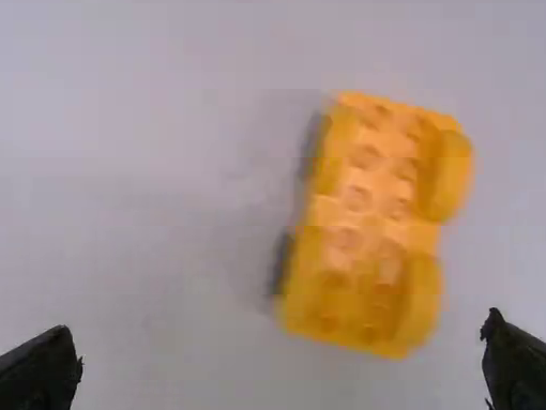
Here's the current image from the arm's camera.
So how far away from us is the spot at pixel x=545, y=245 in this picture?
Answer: 173 millimeters
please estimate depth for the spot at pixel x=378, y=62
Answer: 173 millimeters
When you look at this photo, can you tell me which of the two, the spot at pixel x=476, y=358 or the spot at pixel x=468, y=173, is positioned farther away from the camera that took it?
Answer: the spot at pixel x=476, y=358
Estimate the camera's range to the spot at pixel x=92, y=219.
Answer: 173 millimeters
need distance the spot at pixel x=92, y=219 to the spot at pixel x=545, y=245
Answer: 189 millimeters
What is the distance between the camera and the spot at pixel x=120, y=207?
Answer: 173 millimeters
